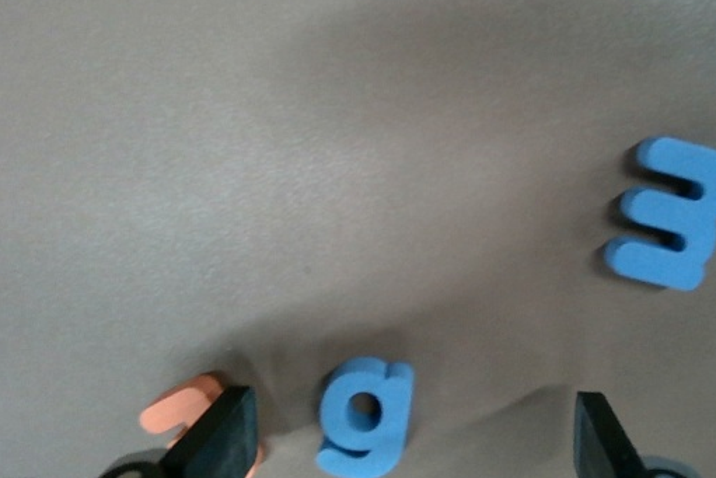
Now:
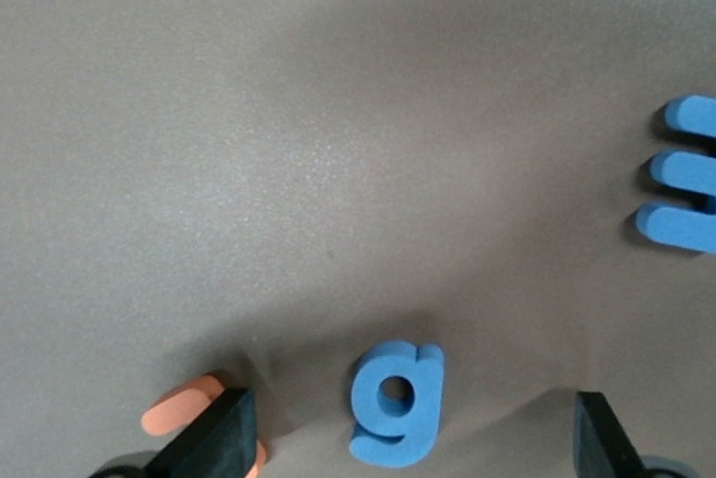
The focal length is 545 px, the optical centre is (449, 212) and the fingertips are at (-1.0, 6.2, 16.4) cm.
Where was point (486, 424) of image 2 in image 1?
[454, 439]
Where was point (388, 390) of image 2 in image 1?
[357, 405]
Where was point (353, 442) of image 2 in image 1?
[320, 454]
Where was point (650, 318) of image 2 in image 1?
[615, 347]
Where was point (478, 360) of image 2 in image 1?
[448, 378]
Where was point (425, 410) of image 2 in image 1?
[392, 426]
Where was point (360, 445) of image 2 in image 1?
[327, 457]
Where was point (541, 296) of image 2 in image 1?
[510, 320]
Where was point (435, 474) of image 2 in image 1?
out of view
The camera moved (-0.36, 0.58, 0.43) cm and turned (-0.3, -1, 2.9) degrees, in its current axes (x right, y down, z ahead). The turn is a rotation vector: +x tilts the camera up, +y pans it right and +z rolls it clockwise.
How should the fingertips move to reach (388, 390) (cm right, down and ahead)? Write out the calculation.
In image 1: (357, 405)
Lens distortion: small, but the point shifts too little to triangulate reliably
Depth by eye ≈ 14.8 cm
Right of the camera = (x − centre x) × depth / focal length = (388 − 449) × 14.8 / 545 = -1.7 cm
Down from the camera = (y − centre y) × depth / focal length = (390 − 212) × 14.8 / 545 = 4.8 cm
From the fingertips = (right, down, depth) − fingertips = (-1.7, 4.8, 14.8) − (-1.0, 6.2, 16.4) = (-0.7, -1.4, -1.6) cm
Between the fingers? maybe
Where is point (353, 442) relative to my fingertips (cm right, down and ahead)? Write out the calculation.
In image 1: (320, 454)
Lens distortion: small
Without the rotation = (320, 454) rotated by (0.3, 1, -2.9) degrees = (343, 456)
Disparity in y = 456 − 442 = 14 px
Pixels from centre = 456 − 212 = 244 px
Depth = (focal length × move down − pixels from centre × move ahead) / disparity = (545 × 0.58 − 244 × 0.43) / 14 = (316.1 − 104.92) / 14 = 211.18 / 14 = 15.1 cm
Right of the camera = (x − centre x) × depth / focal length = (353 − 449) × 15.1 / 545 = -2.7 cm
Down from the camera = (y − centre y) × depth / focal length = (442 − 212) × 15.1 / 545 = 6.4 cm
From the fingertips = (right, down, depth) − fingertips = (-2.7, 6.4, 15.1) − (-1.0, 6.2, 16.4) = (-1.7, 0.2, -1.3) cm
Between the fingers? yes
